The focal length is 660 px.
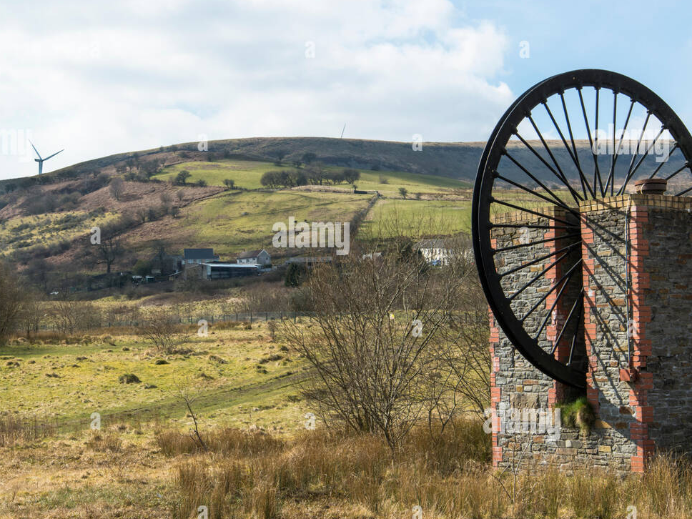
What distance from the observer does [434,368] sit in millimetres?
17655

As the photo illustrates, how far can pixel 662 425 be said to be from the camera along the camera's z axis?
1154cm

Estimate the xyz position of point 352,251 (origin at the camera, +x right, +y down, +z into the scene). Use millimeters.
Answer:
(148, -210, 17319)

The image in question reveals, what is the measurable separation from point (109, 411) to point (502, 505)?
1689cm

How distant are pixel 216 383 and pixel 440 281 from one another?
45.4ft

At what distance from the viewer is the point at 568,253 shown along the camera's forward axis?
1292cm

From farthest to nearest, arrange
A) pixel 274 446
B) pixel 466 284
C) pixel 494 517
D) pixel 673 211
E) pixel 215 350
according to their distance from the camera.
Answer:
pixel 215 350 → pixel 466 284 → pixel 274 446 → pixel 673 211 → pixel 494 517

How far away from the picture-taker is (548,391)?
12606mm

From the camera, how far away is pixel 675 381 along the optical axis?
1180cm

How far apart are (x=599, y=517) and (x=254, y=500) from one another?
5301 millimetres

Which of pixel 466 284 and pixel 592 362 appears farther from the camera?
pixel 466 284

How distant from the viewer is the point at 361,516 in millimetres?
10329

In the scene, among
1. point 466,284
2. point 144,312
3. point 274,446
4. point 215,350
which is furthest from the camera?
point 144,312

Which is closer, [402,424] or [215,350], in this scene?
[402,424]

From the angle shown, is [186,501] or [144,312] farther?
[144,312]

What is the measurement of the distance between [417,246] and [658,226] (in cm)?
748

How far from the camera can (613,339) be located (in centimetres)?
1186

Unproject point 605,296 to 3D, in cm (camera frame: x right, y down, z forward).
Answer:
(459, 66, 1202)

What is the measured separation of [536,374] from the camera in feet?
42.1

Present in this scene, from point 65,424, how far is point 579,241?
646 inches

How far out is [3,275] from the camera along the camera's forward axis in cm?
4619

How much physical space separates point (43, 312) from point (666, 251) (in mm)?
49587

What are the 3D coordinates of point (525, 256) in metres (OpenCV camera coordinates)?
(3.59, -0.05, 13.51)
